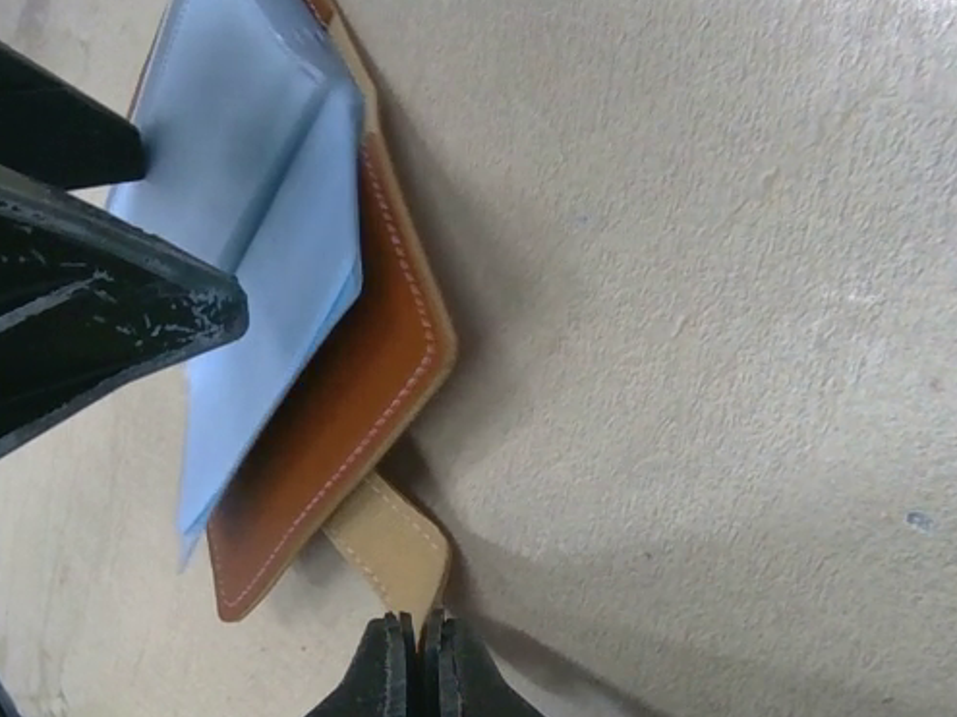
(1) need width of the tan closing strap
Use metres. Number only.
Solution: 0.019
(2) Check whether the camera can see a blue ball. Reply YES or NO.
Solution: NO
